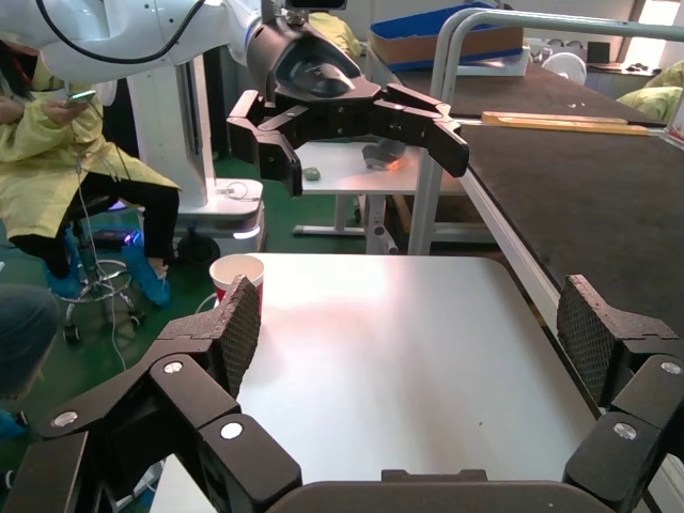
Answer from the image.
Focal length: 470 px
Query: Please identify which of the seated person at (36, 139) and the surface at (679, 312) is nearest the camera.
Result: The nearer one is the surface at (679, 312).
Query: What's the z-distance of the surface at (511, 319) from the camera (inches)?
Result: It's 32.7 in away.
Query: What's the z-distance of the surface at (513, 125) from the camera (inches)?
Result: Roughly 43.5 in.
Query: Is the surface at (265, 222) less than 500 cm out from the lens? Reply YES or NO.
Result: YES
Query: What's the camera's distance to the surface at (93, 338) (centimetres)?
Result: 198.8 cm, roughly.
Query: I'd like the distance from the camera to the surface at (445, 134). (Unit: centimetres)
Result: I'd say 29.8 cm.
